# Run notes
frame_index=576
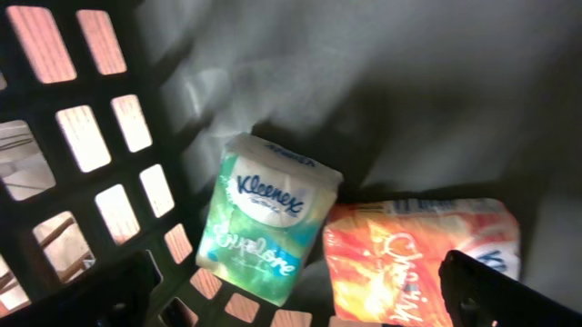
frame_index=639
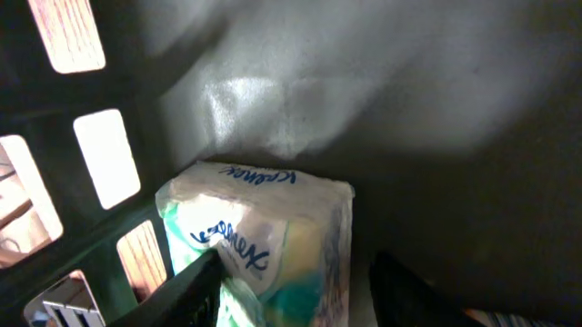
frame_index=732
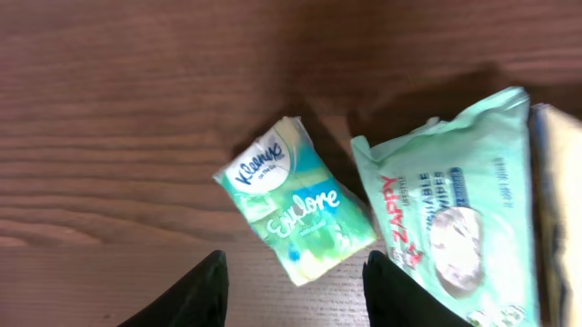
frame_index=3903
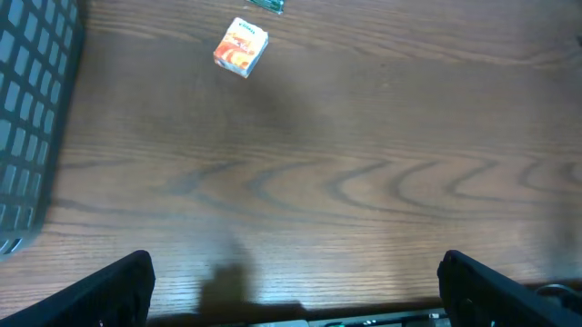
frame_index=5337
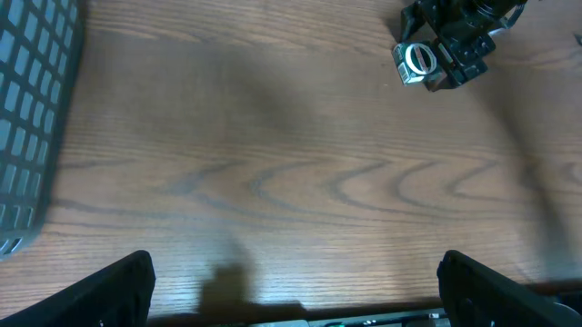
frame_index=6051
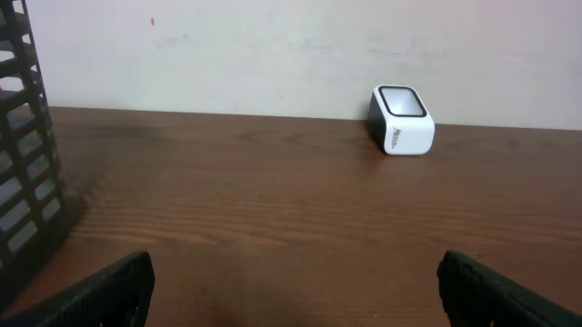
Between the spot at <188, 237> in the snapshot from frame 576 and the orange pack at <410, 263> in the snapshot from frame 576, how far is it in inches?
4.6 inches
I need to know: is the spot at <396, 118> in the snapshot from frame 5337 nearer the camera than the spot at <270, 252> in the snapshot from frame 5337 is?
No
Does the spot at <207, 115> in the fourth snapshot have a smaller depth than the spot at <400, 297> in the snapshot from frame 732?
No
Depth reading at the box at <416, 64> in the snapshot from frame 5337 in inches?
18.4 inches
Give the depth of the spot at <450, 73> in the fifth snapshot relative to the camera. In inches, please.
15.9 inches
